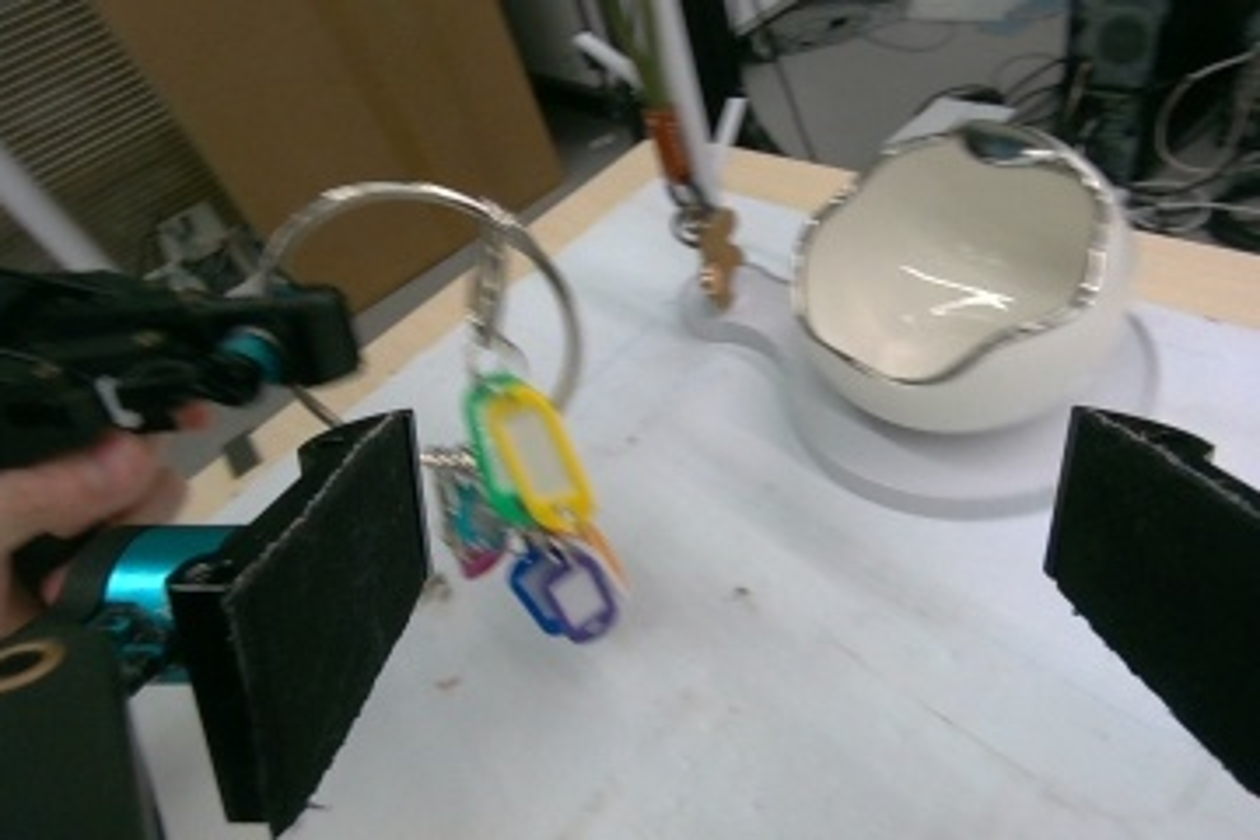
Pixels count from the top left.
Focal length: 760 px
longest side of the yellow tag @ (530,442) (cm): 5.0
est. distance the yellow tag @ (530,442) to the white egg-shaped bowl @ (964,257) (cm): 23.3
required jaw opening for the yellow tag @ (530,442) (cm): 2.0
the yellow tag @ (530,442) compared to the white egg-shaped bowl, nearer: yellow tag
